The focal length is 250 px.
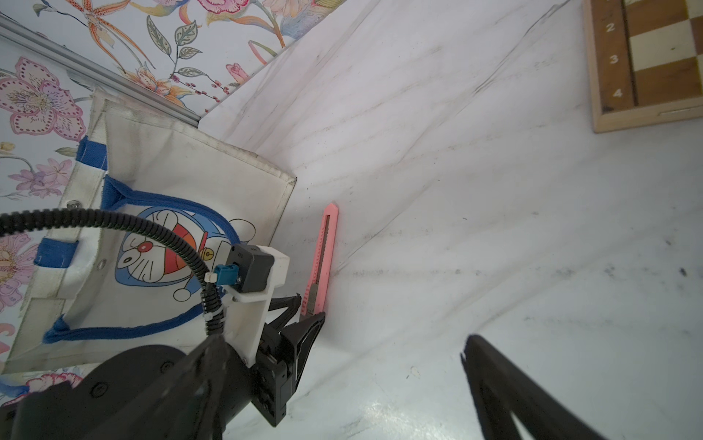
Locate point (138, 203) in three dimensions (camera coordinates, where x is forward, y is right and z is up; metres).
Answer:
(0.262, -0.219, 0.007)

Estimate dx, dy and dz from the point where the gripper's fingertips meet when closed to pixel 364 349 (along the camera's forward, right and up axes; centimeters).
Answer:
(17.9, 2.3, -9.4)

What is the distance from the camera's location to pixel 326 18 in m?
0.456

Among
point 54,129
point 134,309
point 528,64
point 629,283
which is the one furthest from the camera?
point 54,129

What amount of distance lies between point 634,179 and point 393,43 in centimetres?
29.5

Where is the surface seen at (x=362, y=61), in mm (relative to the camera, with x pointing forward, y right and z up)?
(375, 30, 211)

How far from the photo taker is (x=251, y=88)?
1.910 feet

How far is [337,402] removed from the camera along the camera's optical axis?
280mm

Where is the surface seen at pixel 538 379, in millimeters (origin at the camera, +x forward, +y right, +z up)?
(186, 148, -119)

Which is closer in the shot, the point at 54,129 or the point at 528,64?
the point at 528,64

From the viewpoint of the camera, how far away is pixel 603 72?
0.178m

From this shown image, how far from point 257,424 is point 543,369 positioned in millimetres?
359

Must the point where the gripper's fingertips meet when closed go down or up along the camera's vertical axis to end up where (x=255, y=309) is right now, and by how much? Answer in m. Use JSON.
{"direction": "down", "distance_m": 0.028}

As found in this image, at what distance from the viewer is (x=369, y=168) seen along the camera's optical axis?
1.063ft

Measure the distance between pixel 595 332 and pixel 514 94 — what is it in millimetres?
197

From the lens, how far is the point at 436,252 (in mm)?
250

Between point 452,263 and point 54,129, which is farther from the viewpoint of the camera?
point 54,129

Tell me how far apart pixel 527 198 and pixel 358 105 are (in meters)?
0.242

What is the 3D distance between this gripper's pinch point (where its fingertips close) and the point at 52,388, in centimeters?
14.0

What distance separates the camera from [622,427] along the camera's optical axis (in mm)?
158

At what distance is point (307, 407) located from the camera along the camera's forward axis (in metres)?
0.303

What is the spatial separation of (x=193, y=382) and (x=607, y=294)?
0.833ft

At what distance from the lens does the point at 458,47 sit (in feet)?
0.930

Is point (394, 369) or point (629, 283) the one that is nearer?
point (629, 283)

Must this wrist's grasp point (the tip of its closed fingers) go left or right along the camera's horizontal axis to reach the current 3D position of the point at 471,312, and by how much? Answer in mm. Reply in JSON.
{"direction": "right", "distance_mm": 115}

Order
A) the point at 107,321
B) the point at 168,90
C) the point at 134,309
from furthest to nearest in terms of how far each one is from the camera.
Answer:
the point at 168,90 → the point at 134,309 → the point at 107,321

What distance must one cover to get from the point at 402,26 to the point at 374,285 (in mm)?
327
